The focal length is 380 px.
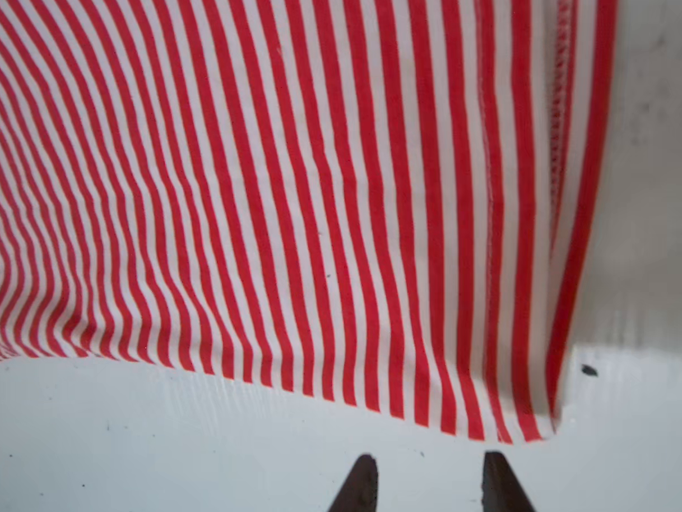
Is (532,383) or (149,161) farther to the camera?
(149,161)

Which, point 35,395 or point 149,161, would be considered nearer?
point 149,161

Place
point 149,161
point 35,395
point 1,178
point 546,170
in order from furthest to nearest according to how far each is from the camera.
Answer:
point 35,395, point 1,178, point 149,161, point 546,170

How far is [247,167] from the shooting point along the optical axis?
0.469 feet

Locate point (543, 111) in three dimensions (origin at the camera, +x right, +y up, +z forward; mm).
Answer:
(55, 37, 92)

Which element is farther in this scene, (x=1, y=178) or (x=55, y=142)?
(x=1, y=178)

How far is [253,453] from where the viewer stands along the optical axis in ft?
0.62

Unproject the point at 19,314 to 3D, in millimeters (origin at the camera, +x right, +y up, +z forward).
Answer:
(-152, -27, 225)

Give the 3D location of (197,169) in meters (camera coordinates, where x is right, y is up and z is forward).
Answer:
(-0.049, 0.029, 0.153)

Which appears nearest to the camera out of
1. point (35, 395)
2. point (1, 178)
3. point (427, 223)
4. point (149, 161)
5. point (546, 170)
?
point (546, 170)

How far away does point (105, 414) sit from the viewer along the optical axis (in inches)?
9.14

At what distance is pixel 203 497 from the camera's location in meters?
0.22

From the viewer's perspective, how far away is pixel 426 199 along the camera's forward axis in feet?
0.38

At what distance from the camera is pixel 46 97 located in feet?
0.58

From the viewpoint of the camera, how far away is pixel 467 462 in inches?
5.33

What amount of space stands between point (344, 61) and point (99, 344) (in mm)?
167

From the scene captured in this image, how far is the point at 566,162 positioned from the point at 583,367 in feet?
0.20

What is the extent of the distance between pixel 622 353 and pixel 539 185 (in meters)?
0.06

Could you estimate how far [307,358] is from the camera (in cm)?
15.7

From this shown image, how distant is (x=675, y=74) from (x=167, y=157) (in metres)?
0.16

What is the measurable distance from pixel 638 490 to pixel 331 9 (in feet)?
0.57

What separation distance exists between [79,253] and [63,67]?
72 millimetres

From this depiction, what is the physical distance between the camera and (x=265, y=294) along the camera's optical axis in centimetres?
15.6
